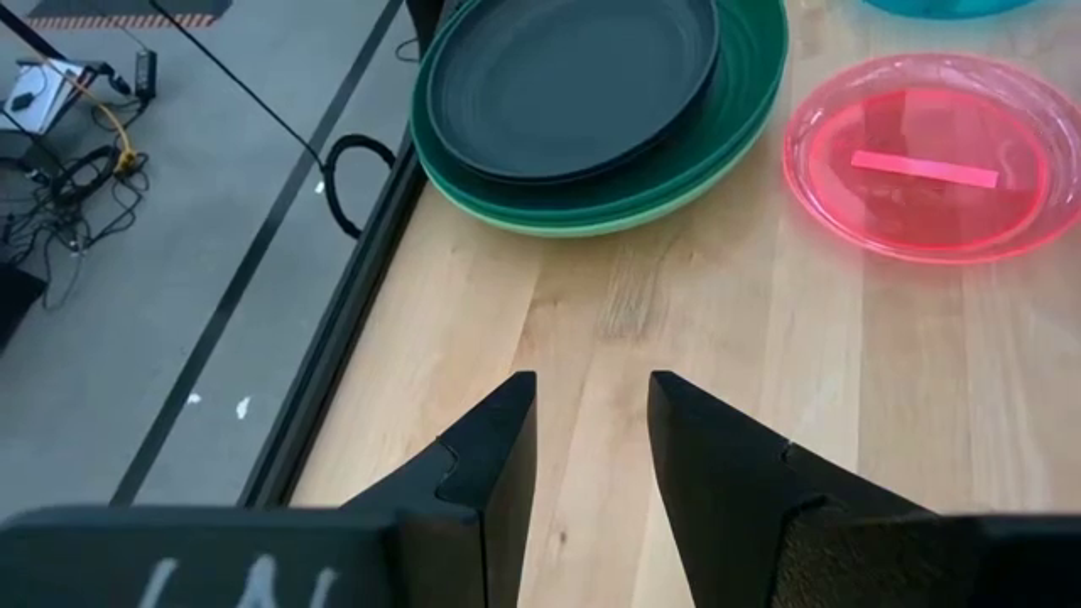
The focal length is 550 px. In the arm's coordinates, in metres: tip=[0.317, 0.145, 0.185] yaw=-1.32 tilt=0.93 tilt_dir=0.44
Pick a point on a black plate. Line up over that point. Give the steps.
Black plate: pixel (568, 76)
Spot straight below the gripper: (663, 549)
Offset right in the image ≈ -0.027 m
Offset up in the image ≈ 0.290 m
Image right, in the arm's axes = (cos(yaw), sin(yaw)) = (cos(-1.32), sin(-1.32)) = (0.248, -0.969)
Image up, in the arm's axes = (-sin(yaw), cos(yaw)) = (0.969, 0.248)
Move = offset right * image right + offset up * image up = -0.027 * (0.248, -0.969) + 0.290 * (0.969, 0.248) = (0.274, 0.098) m
Target = tip + move = (0.317, 0.145) + (0.274, 0.098) = (0.591, 0.243) m
Length of the move = sqrt(0.274^2 + 0.098^2) = 0.291 m
Lined up to begin with (within 0.02 m)? 0.291 >= 0.02, so no
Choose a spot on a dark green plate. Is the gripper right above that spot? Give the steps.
Dark green plate: pixel (688, 154)
Spot straight below the gripper: (663, 549)
Offset right in the image ≈ 0.041 m
Offset up in the image ≈ 0.205 m
Image right, in the arm's axes = (cos(yaw), sin(yaw)) = (cos(-1.32), sin(-1.32)) = (0.248, -0.969)
Image up, in the arm's axes = (-sin(yaw), cos(yaw)) = (0.969, 0.248)
Move = offset right * image right + offset up * image up = 0.041 * (0.248, -0.969) + 0.205 * (0.969, 0.248) = (0.209, 0.011) m
Target = tip + move = (0.317, 0.145) + (0.209, 0.011) = (0.526, 0.156) m
Length of the move = sqrt(0.209^2 + 0.011^2) = 0.209 m
Lined up (within 0.02 m)? 0.209 >= 0.02, so no
